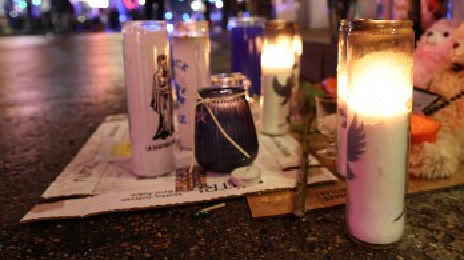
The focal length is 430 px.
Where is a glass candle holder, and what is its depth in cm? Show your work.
Location: (379, 127)
Edges: (374, 244), (382, 20)
Size in the image = √((382 - 374)² + (244 - 20)²) = 224 px
Actual size ≈ 20.6 cm
Distance = focal length · actual size / size in the image = 430 · 20.6 / 224 = 39.5 cm
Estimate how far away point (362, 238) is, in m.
0.417
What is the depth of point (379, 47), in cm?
38.7
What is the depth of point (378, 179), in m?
0.401
